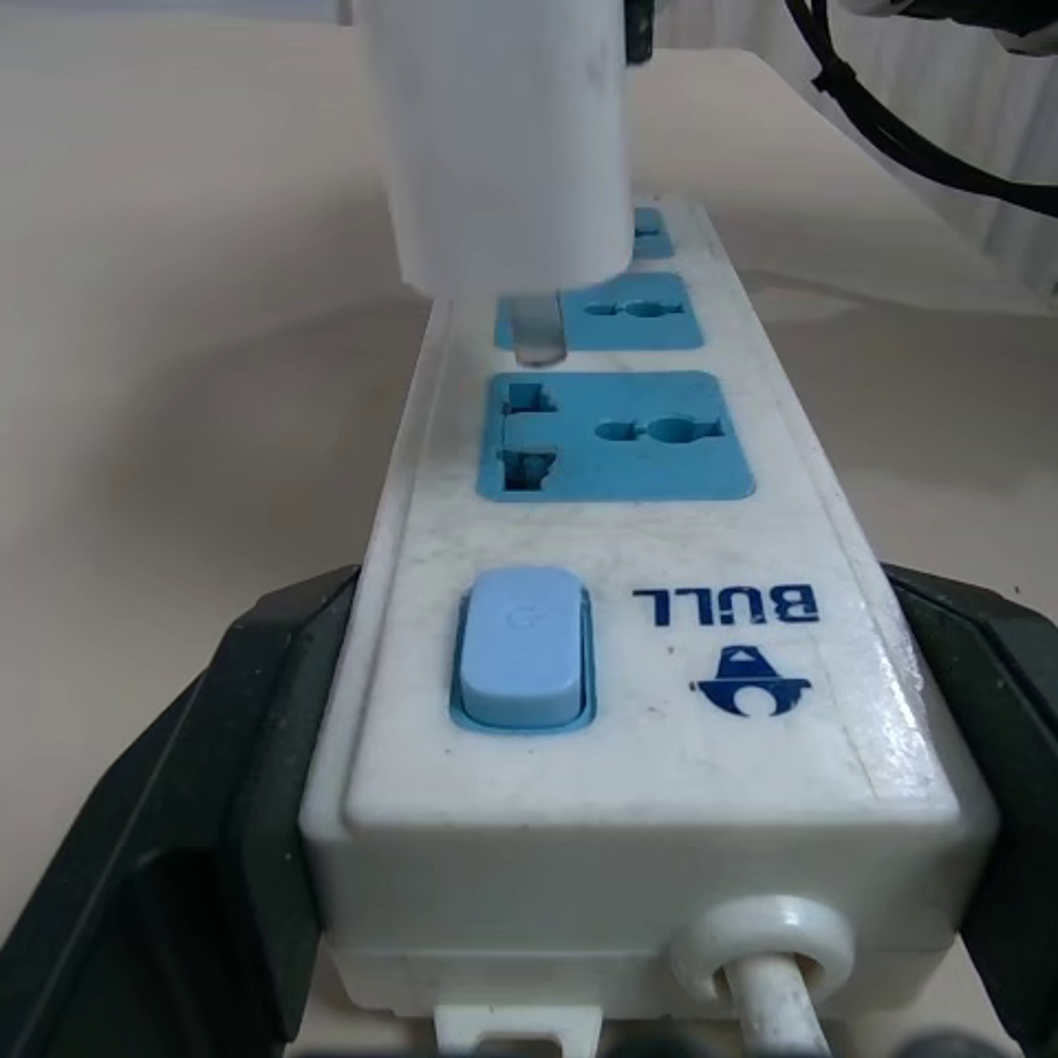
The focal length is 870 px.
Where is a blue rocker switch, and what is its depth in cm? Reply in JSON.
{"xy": [523, 651], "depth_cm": 7.7}
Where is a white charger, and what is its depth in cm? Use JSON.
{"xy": [494, 144], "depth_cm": 7.3}
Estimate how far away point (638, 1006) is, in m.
0.083
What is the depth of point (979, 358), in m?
0.229
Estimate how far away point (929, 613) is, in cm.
8.3
